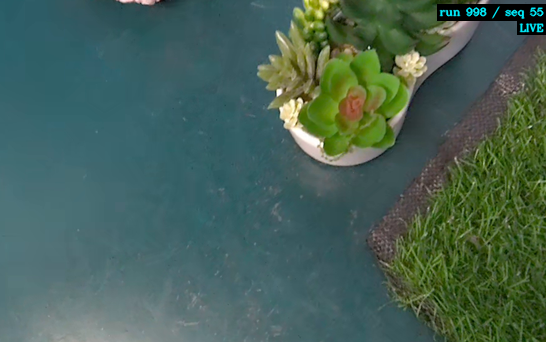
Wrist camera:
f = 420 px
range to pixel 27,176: 0.32 m
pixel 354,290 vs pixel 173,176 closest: pixel 354,290
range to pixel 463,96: 0.29 m
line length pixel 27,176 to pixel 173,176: 0.13 m
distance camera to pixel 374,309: 0.25 m
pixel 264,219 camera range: 0.28 m
